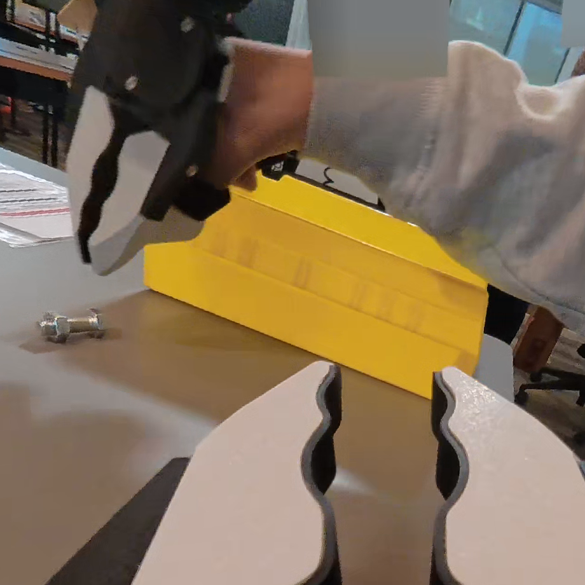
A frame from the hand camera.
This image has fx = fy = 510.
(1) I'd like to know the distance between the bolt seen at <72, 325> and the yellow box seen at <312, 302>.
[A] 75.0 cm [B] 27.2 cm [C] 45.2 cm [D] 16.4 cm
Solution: D
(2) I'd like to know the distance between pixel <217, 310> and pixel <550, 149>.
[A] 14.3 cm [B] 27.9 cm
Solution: B
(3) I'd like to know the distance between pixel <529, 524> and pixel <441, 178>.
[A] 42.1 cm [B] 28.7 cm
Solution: B
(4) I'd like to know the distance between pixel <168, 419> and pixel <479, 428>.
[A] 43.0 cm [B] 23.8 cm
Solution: B
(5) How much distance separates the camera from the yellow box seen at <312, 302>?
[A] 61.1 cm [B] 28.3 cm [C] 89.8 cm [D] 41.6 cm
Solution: D
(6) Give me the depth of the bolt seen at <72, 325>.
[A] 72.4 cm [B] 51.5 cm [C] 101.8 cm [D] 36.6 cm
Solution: D
